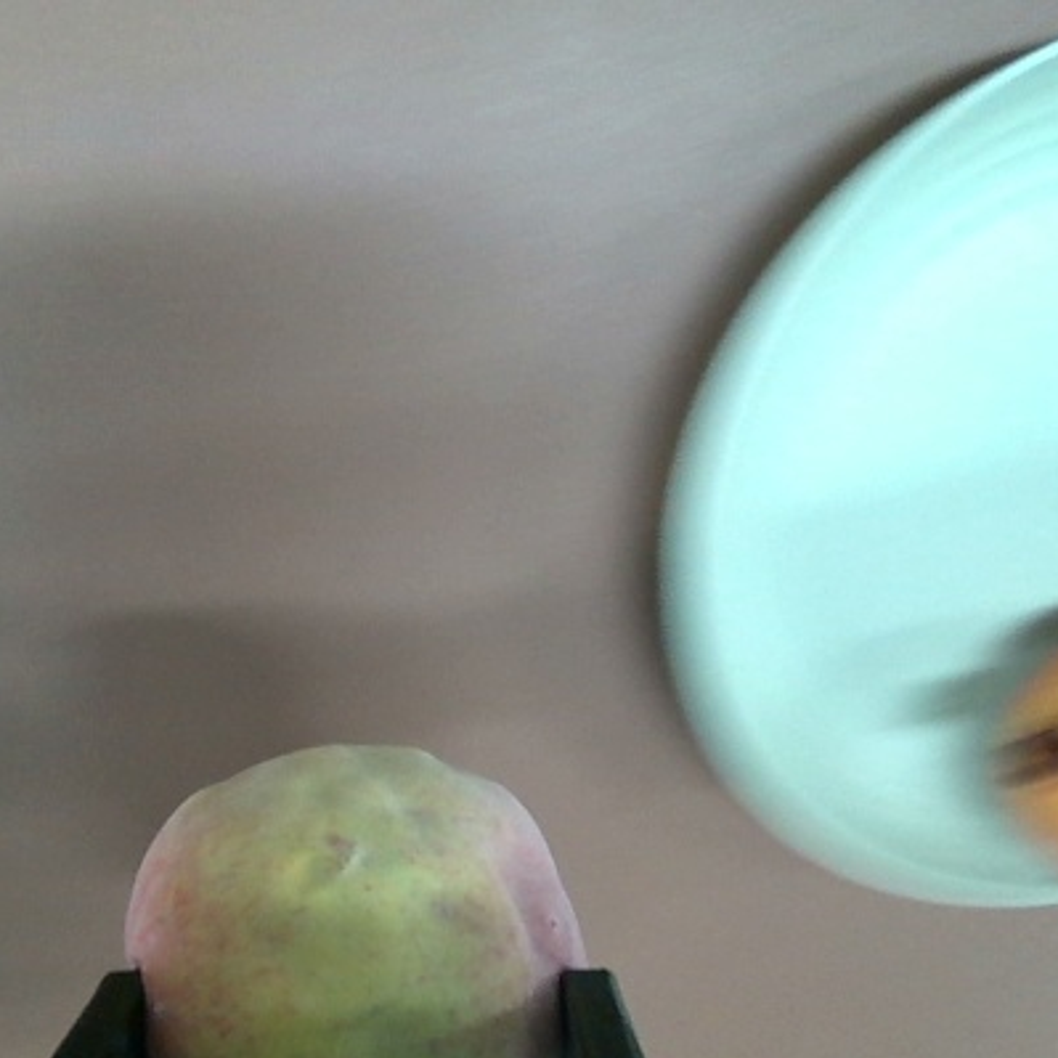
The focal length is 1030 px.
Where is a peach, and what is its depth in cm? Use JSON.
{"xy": [353, 934], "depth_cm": 13.1}
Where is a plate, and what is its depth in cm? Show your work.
Position in the image: (979, 417)
Edge pixels: (965, 94), (965, 902)
Size in the image = 902 - 94 = 808 px
Real size: about 21.0 cm
Depth = focal length * real size / size in the image = 1030 * 21.0 / 808 = 26.8 cm
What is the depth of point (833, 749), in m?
0.292
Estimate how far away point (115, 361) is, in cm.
25.0
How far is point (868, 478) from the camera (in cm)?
26.4
